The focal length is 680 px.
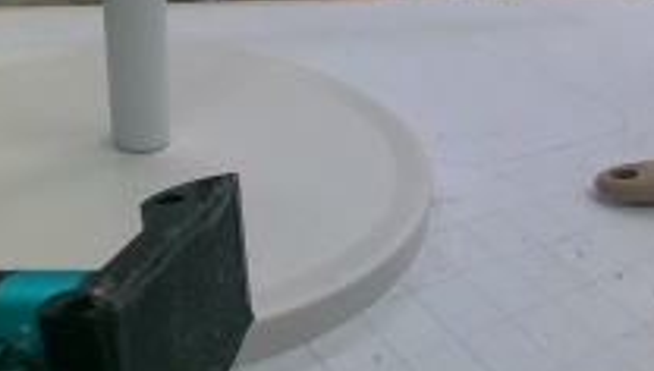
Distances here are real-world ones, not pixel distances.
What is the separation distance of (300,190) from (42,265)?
0.081 metres

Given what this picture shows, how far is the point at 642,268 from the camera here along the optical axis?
0.755ft

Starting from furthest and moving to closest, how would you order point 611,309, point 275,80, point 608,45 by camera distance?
point 608,45
point 275,80
point 611,309

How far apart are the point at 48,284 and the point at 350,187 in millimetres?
164

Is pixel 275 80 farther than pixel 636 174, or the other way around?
pixel 275 80

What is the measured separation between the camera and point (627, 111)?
362 millimetres

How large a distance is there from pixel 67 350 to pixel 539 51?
16.44 inches

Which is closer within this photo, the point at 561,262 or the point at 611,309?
the point at 611,309

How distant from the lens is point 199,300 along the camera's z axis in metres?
0.091

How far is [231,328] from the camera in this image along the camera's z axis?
0.102 metres

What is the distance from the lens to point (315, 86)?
1.042 ft

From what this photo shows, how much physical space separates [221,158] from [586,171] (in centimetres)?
15.8

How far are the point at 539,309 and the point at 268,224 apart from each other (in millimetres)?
89

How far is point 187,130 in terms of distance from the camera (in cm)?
26.8

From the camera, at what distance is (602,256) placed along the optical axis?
9.30 inches

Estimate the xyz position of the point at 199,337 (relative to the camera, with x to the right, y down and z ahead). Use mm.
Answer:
(-16, 19, 91)

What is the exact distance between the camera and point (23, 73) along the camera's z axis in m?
0.298

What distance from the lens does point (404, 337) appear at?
0.635 feet

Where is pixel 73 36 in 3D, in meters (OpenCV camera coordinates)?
(-0.127, -0.077, 0.373)

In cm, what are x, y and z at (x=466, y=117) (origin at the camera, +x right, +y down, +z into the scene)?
(7.0, -3.3, 33.1)

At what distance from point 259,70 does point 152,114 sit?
8.9 cm

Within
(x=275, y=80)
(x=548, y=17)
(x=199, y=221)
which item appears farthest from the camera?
(x=548, y=17)

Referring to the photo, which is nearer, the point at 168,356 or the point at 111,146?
the point at 168,356
